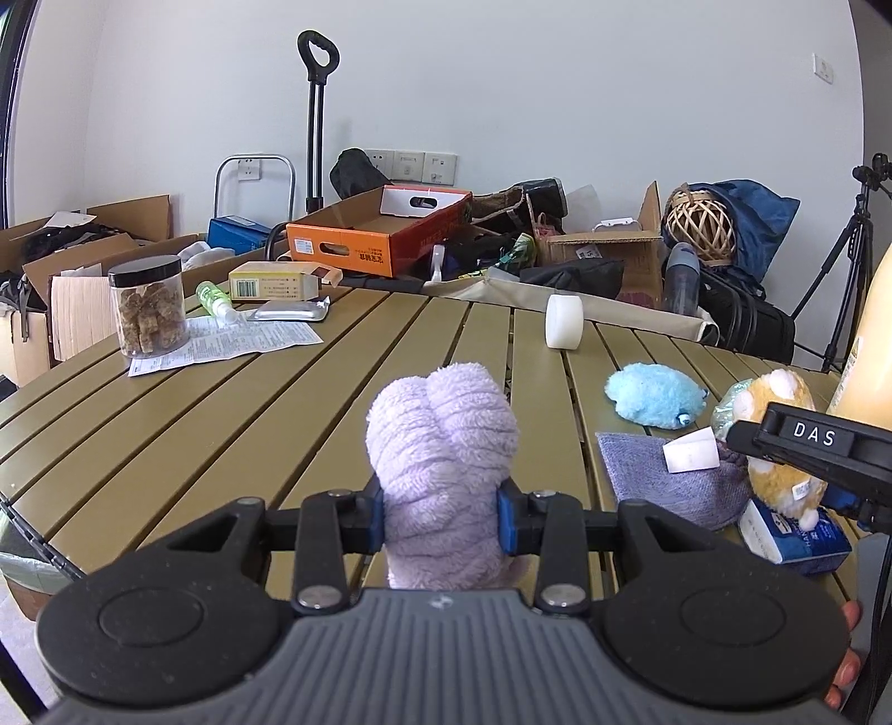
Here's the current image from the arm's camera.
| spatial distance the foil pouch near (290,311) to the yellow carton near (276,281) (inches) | 3 |
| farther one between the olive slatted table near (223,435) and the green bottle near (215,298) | green bottle |
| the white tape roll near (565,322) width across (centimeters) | 4 |
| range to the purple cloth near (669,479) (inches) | 10 |
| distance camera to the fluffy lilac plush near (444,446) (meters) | 0.12 |
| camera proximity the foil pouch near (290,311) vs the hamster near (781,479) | hamster |
